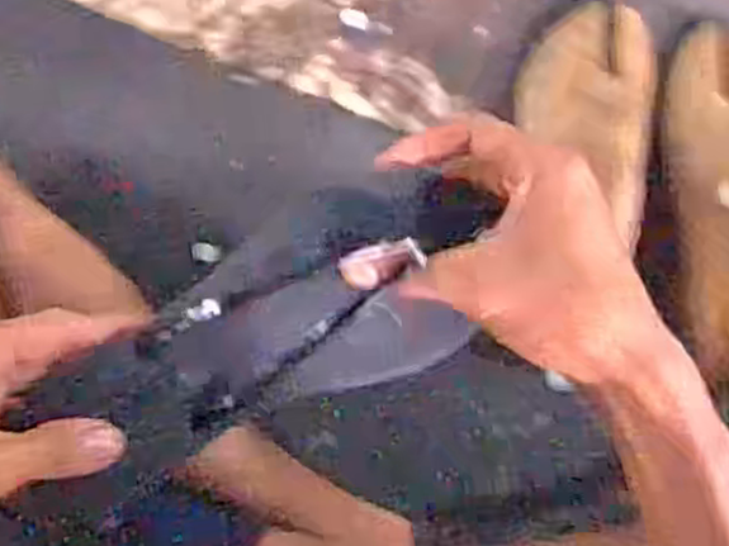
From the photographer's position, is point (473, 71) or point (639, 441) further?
point (473, 71)

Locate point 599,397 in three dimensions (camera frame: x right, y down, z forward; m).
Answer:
(0.099, 0.053, 0.432)

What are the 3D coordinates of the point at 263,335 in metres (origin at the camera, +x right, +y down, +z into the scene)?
(-0.047, 0.029, 0.452)

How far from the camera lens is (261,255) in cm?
45.3

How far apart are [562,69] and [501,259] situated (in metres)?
0.256

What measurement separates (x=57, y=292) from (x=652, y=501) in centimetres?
31.1

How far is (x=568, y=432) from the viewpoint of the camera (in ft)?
1.456

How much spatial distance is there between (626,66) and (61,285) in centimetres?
38.0

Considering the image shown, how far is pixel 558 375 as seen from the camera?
0.436 meters

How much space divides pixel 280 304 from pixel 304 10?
27.8 cm

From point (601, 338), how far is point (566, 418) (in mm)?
40

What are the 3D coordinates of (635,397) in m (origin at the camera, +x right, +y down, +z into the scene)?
(0.112, 0.052, 0.425)

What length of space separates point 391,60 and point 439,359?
27.3cm

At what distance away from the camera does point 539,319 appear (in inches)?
17.22

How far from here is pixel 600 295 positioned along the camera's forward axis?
43.2 centimetres

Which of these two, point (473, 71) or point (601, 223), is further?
point (473, 71)

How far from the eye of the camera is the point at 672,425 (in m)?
0.421

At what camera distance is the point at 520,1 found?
67.1 centimetres

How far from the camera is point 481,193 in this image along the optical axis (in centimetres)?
45.0

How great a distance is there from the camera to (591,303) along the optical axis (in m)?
0.432

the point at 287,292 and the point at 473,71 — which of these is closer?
the point at 287,292
